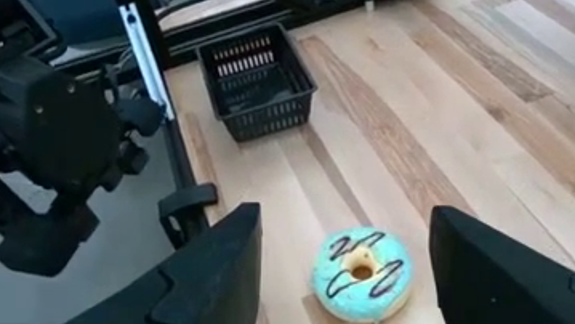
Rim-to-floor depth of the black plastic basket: 4 centimeters
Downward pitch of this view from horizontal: 45 degrees
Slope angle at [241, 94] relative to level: 2 degrees
